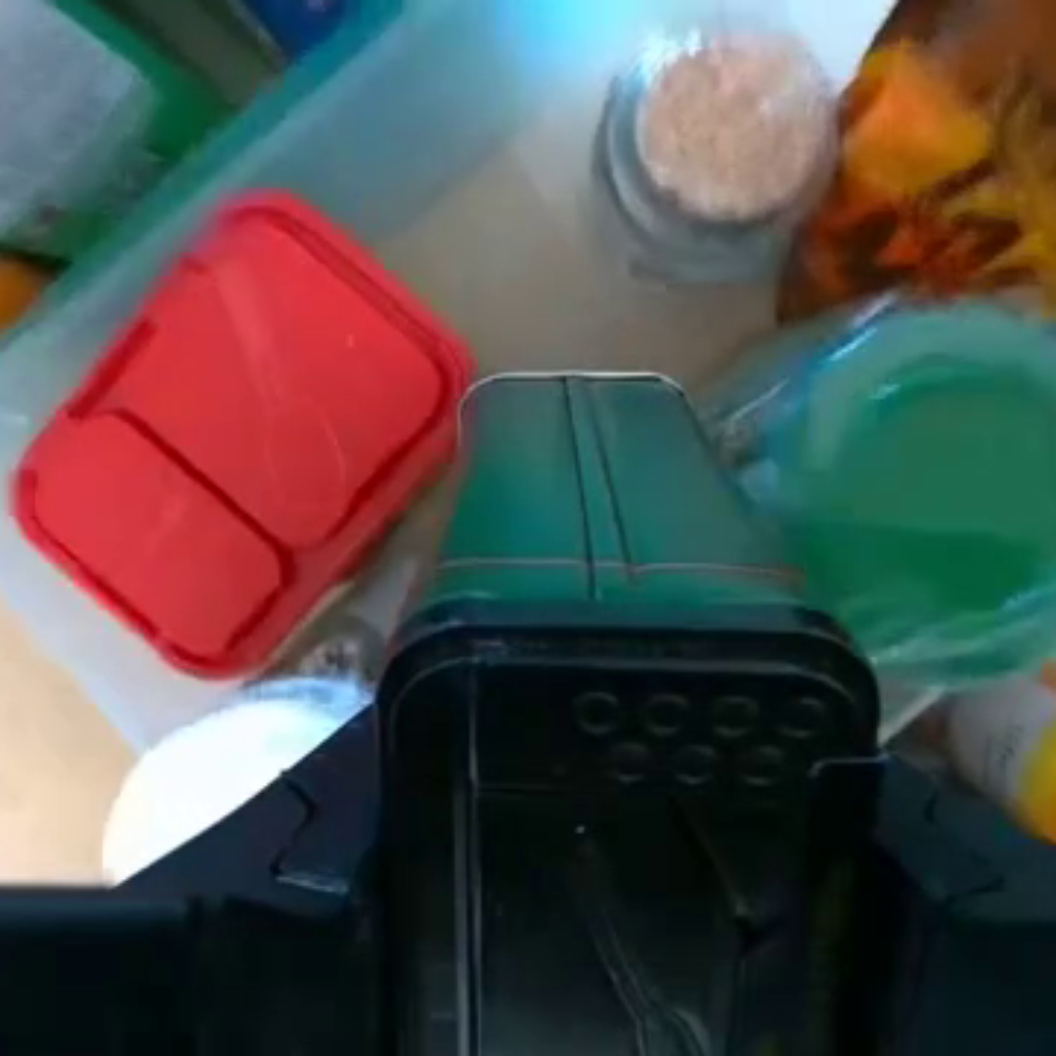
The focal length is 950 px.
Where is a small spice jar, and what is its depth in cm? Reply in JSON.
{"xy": [717, 136], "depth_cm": 15.4}
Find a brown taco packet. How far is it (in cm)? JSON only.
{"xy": [1054, 174], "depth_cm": 11.8}
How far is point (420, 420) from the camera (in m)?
0.136
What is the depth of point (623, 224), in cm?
17.6
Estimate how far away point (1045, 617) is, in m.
0.109
